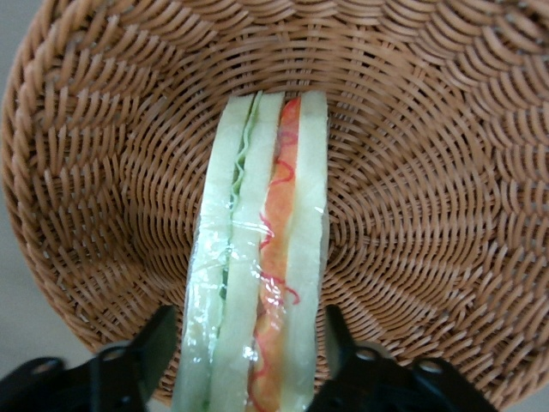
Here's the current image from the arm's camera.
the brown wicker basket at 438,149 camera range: 168 mm.
